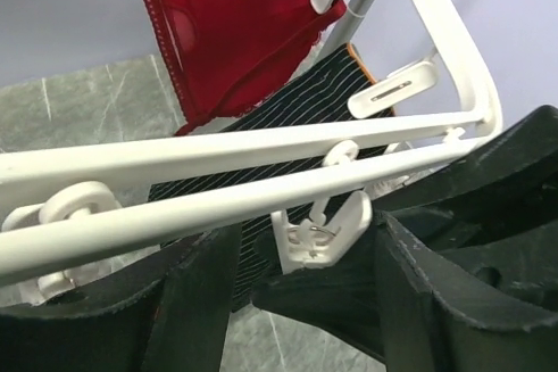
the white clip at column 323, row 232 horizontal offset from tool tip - Right 0.6 centimetres
